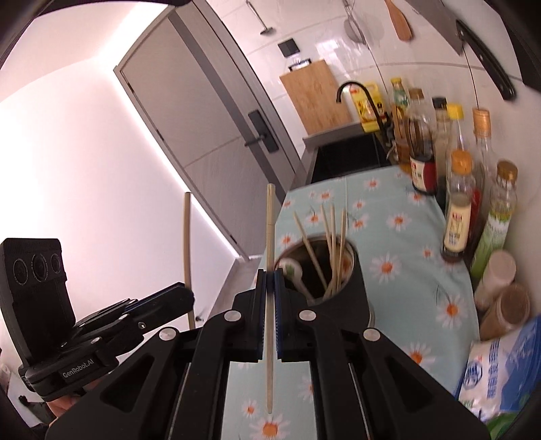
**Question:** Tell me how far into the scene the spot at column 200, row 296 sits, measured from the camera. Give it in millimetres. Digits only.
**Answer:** 1612

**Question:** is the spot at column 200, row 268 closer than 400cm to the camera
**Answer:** yes

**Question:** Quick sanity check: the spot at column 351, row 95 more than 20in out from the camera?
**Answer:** yes

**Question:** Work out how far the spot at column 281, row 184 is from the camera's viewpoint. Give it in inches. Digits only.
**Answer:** 53.6

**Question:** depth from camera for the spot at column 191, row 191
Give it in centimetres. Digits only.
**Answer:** 160.6

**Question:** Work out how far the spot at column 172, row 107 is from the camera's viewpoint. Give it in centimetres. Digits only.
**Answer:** 114.4

